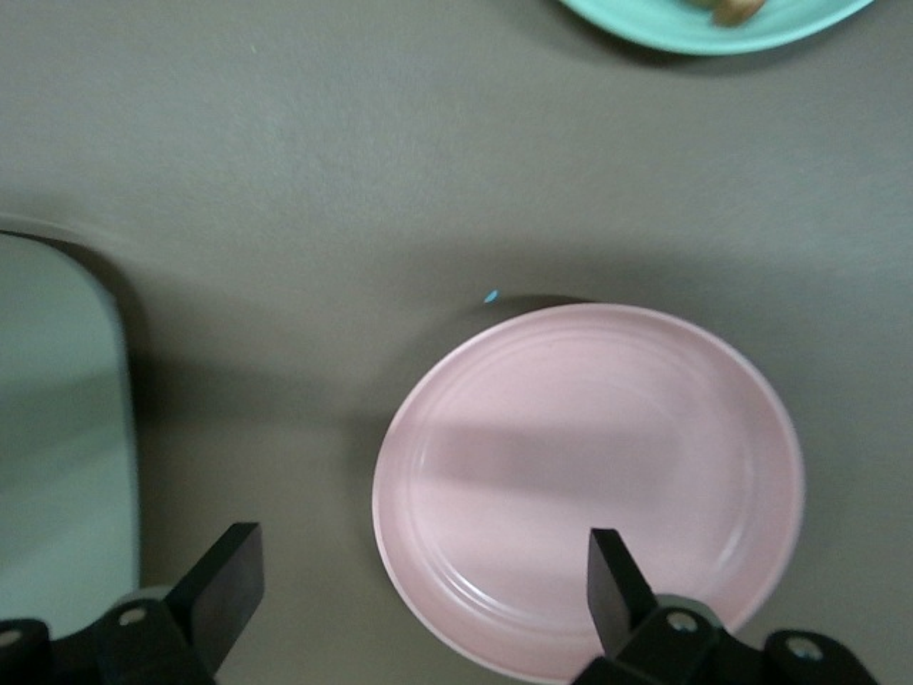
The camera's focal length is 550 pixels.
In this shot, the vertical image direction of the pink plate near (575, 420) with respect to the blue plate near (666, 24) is down.
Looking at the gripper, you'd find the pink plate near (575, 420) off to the right in this shot.
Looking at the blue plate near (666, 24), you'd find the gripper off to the left in this shot.
